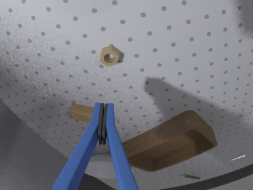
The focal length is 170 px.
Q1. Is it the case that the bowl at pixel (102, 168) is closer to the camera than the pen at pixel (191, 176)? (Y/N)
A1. Y

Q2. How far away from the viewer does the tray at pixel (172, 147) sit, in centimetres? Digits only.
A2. 34.8

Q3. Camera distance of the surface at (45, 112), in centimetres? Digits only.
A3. 27.0

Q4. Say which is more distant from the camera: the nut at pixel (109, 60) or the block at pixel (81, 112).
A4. block

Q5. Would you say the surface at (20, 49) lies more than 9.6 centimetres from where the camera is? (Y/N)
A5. Y

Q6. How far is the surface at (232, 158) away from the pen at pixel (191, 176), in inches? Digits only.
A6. 5.7

